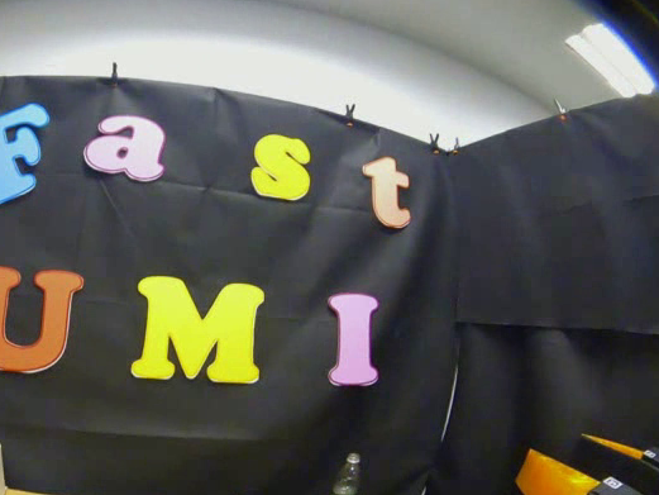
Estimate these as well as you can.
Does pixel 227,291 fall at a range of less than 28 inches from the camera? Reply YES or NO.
NO
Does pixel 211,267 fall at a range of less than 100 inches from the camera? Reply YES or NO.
YES
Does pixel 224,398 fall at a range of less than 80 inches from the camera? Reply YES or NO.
YES
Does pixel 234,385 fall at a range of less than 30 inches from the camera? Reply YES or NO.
NO
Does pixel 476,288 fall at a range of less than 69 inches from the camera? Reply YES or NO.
YES
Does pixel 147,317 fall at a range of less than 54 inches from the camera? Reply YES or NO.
YES
